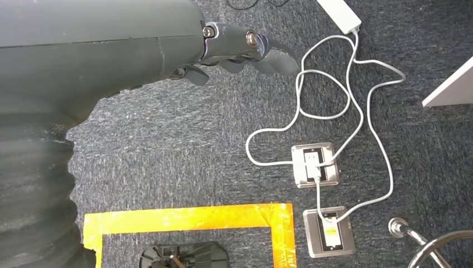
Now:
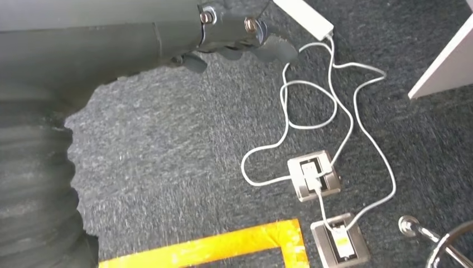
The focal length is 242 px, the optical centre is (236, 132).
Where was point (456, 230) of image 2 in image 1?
[444, 237]
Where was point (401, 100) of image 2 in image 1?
[414, 107]
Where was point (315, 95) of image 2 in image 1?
[330, 87]
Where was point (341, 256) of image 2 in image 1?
[327, 245]
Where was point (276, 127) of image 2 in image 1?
[286, 111]
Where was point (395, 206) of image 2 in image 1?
[388, 207]
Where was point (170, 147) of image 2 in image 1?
[178, 114]
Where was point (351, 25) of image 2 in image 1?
[379, 24]
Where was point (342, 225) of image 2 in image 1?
[334, 216]
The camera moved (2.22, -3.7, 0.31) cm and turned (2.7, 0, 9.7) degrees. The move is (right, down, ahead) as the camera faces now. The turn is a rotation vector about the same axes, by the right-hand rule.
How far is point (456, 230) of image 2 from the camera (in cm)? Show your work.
Match in image 1: (444, 237)
Lens distortion: small
Corrected for the turn = (444, 237) rotated by (-2.7, 0, -9.7) degrees = (464, 213)
Shift in y = 213 − 230 = -17 px
Pixels from centre = 213 − 132 = 81 px
Depth = (focal length × move down − pixels from centre × move ahead) ÷ shift = (242 × (-3.7) − 81 × 0.31) ÷ (-17) = (-895.4 − 25.11) ÷ (-17) = -920.51 ÷ (-17) = 54.1 cm
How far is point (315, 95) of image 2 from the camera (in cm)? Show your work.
Match in image 1: (330, 87)
Lens distortion: small
Corrected for the turn = (330, 87) rotated by (-2.7, 0, -9.7) degrees = (321, 84)
Shift in y = 84 − 95 = -11 px
Pixels from centre = 84 − 132 = -48 px
Depth = (focal length × move down − pixels from centre × move ahead) ÷ shift = (242 × (-3.7) − (-48) × 0.31) ÷ (-11) = (-895.4 − (-14.88)) ÷ (-11) = -880.52 ÷ (-11) = 80.0 cm
